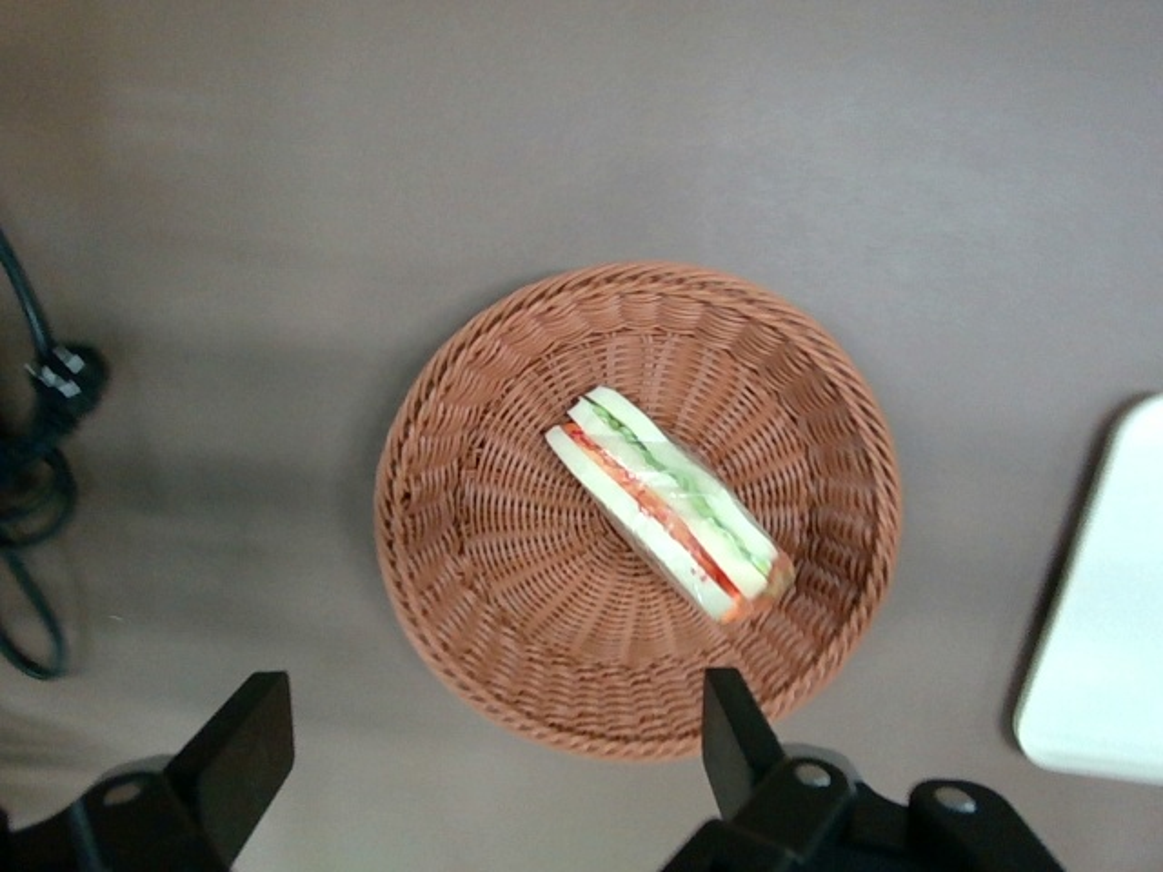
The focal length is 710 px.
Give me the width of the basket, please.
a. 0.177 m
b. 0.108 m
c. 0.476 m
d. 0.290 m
d

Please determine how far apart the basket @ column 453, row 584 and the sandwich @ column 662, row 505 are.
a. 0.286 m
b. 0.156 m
b

